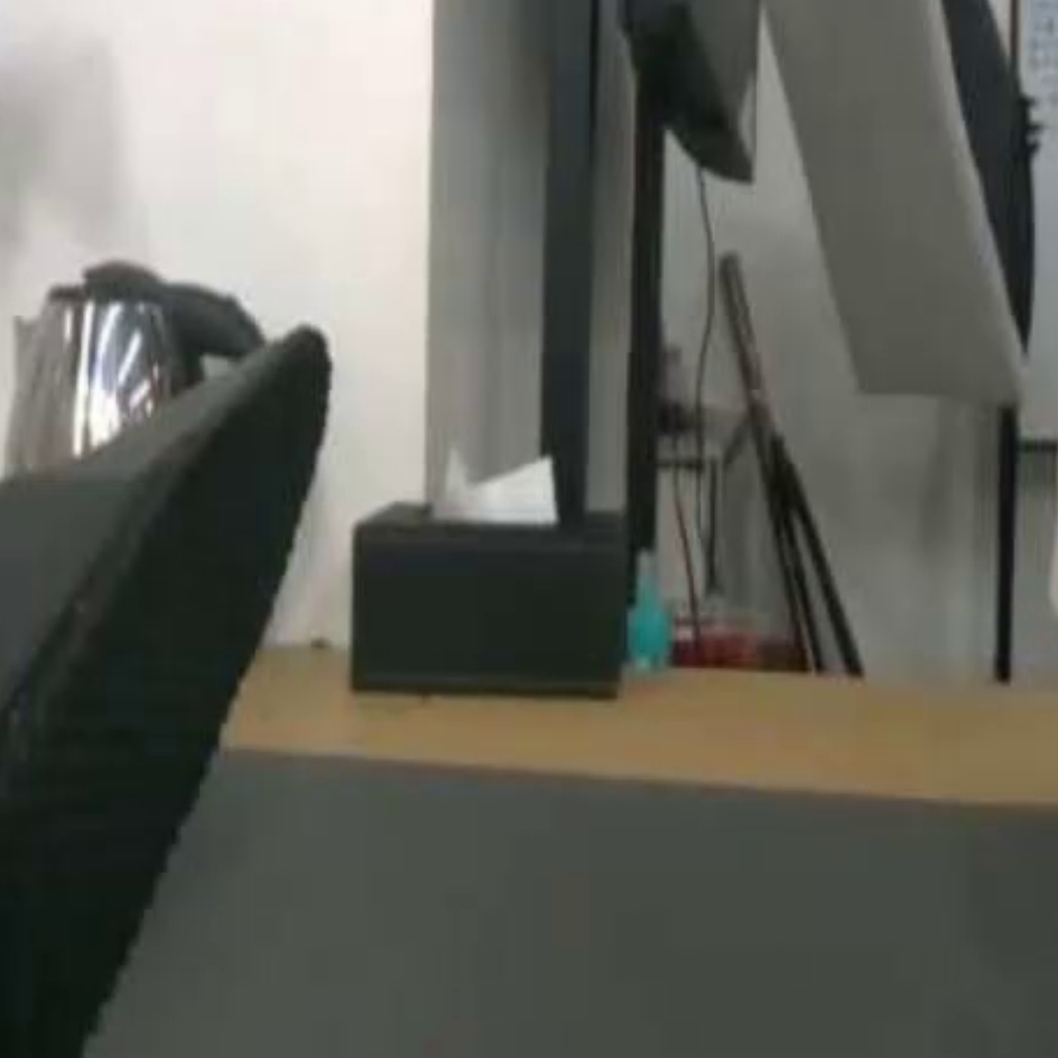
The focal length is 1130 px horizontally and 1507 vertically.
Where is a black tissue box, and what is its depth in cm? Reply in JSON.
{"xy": [465, 606], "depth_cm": 84.8}
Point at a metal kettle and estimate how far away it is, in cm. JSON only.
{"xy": [124, 339], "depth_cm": 85.8}
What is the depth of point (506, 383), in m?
1.17
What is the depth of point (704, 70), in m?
1.02
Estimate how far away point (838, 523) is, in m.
3.26
